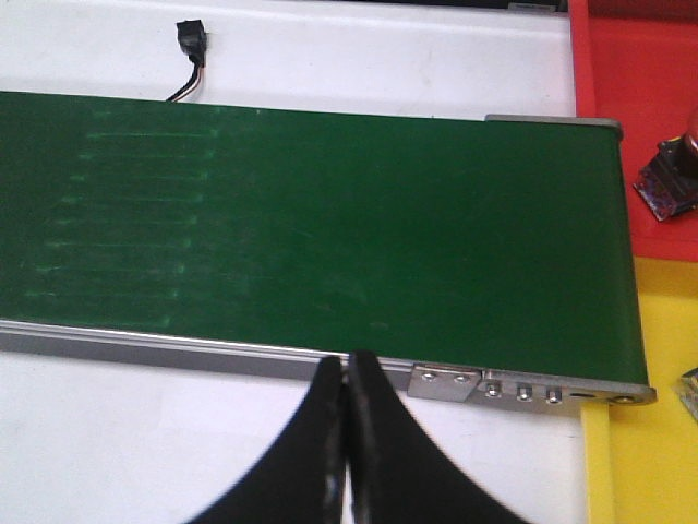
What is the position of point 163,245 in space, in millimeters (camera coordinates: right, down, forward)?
(-99, -2, 294)

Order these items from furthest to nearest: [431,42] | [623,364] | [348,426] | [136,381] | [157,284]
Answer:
[431,42] > [136,381] > [157,284] > [623,364] > [348,426]

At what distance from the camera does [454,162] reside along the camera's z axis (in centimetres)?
30.9

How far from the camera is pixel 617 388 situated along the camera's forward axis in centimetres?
25.0

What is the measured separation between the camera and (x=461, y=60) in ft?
1.419

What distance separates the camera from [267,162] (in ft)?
1.030

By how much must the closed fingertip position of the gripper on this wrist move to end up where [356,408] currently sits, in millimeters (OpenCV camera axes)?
(-1, -5, -27)

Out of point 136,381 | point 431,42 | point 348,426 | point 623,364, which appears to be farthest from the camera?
point 431,42

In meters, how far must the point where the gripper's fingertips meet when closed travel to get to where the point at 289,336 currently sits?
0.156

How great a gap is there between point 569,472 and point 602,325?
9.4 centimetres

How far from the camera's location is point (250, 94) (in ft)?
1.398

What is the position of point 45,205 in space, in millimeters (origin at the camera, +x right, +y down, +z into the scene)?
(-170, -25, 307)

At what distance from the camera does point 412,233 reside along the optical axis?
0.956ft

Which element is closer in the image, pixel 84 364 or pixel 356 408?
pixel 356 408

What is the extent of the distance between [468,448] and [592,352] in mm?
95

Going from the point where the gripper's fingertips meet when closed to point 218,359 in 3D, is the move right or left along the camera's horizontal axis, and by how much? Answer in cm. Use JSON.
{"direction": "left", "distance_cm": 7.2}

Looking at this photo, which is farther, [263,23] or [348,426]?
[263,23]

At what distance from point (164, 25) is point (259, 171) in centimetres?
23.3

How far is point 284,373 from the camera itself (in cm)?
31.2

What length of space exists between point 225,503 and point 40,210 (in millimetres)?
293

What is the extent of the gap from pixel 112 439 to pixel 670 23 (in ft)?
1.670

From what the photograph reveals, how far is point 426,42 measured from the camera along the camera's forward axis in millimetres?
443

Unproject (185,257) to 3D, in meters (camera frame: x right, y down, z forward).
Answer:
(-0.086, 0.004, 0.290)

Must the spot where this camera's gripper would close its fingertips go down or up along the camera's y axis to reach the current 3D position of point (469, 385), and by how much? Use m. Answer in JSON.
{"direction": "down", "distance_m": 0.038}

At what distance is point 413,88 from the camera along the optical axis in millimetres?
422
